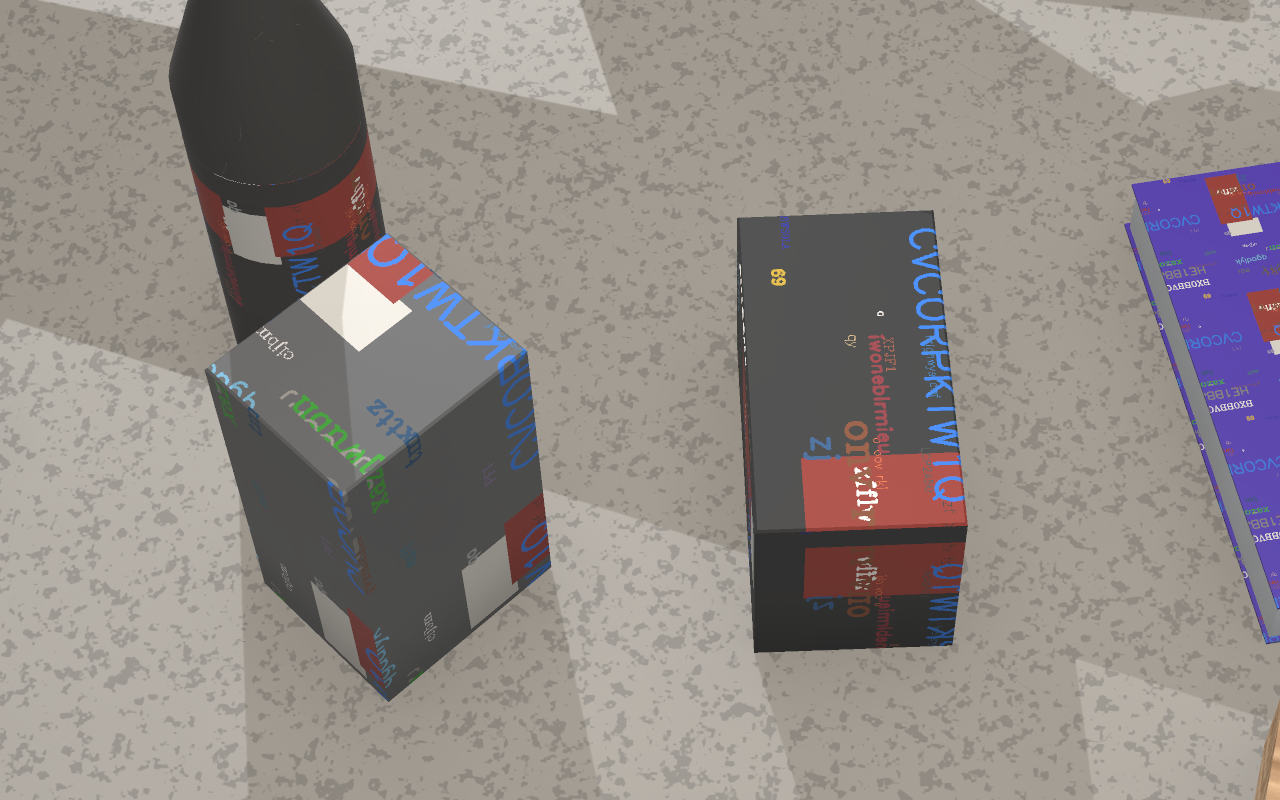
Guess how far the box at pixel column 848, row 433 is from the lens. Use a full sentence.
The distance between the camera and the box at pixel column 848, row 433 comes out to 867 millimetres.

Guess how far the surface at column 981, row 304 is from the lens. Use a full sentence.
The distance between the camera and the surface at column 981, row 304 comes out to 989 millimetres.

Guess how far the surface at column 169, row 44 is from the lens. Use a full sentence.
The distance between the camera and the surface at column 169, row 44 comes out to 1072 millimetres.

Guess how far the surface at column 1220, row 431 is from the lens. Use a full sentence.
The distance between the camera and the surface at column 1220, row 431 comes out to 926 millimetres.

